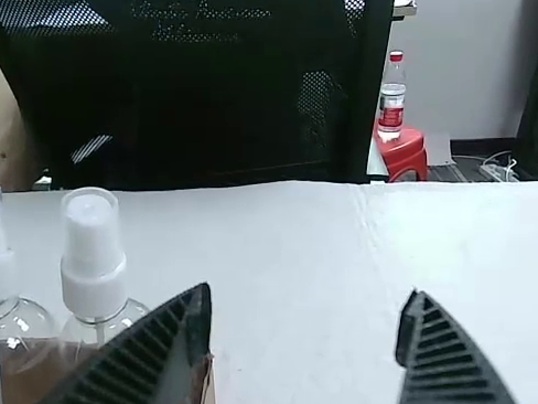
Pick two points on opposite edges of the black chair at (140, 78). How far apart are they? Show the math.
Real span ≈ 41.2 cm
Opposite edges: (6, 78), (380, 78)
Span in the image = 380 - 6 = 374 px
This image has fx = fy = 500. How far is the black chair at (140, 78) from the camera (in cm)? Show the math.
Depth = focal length · real span / span in the image = 500 · 41.2 / 374 = 55.1 cm
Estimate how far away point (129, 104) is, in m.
0.574
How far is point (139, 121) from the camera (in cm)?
58.9
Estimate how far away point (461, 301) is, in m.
0.345
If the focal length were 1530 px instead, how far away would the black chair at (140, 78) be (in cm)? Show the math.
Depth = focal length · real span / span in the image = 1530 · 41.2 / 374 = 168.5 cm
